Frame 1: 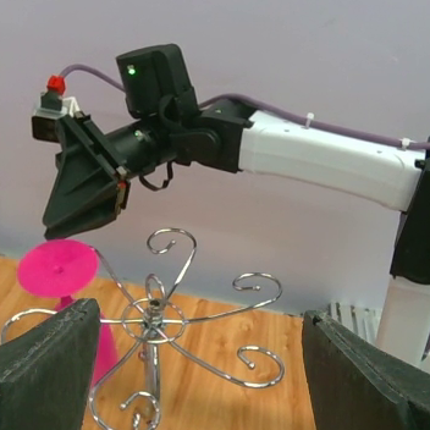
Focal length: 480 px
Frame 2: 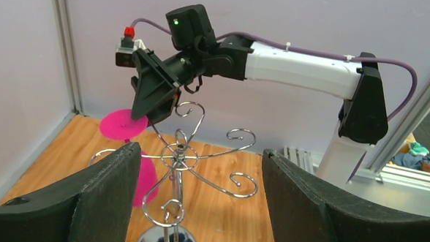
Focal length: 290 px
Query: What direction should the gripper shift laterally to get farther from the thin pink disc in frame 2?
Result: right
